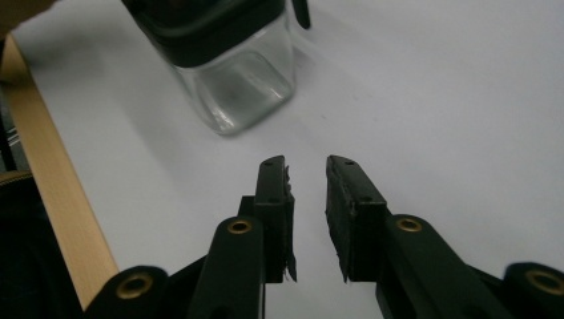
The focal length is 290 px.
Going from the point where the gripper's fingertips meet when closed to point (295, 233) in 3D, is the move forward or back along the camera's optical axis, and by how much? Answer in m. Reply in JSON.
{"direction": "forward", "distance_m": 0.050}

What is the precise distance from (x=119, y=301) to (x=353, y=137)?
6.31 inches

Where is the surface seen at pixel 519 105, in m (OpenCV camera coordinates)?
(0.152, -0.034, 0.184)

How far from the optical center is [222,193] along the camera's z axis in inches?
7.12

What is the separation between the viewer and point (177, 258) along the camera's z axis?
0.165 metres

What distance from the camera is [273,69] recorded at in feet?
0.733

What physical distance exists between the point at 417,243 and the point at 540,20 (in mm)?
255

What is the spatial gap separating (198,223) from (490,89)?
208mm

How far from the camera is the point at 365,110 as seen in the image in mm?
196

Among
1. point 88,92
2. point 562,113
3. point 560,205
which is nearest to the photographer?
point 560,205

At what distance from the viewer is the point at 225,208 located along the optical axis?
176 mm

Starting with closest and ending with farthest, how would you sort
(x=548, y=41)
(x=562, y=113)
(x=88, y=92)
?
1. (x=562, y=113)
2. (x=548, y=41)
3. (x=88, y=92)

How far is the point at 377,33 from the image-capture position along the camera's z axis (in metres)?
0.229

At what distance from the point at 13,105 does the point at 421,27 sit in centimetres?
34.2

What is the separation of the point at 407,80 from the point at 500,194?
94 millimetres

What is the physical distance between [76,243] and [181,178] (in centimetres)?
7.4

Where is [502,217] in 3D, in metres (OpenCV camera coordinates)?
(0.118, 0.031, 0.153)

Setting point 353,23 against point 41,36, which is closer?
point 353,23

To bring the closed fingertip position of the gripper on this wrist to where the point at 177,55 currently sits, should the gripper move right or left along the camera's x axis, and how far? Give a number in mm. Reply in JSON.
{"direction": "left", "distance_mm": 57}

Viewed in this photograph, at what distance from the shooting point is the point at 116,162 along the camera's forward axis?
0.665ft

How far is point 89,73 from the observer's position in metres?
0.251

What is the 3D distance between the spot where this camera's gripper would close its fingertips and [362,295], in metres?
0.076

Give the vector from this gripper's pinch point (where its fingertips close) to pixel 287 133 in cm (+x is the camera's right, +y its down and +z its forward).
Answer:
(-0.4, -2.4, 8.3)

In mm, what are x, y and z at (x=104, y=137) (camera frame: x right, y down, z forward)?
(-132, -16, 215)

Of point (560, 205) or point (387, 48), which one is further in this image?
point (387, 48)

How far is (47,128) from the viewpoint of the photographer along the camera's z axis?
0.743 feet

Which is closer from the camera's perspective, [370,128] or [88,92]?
[370,128]
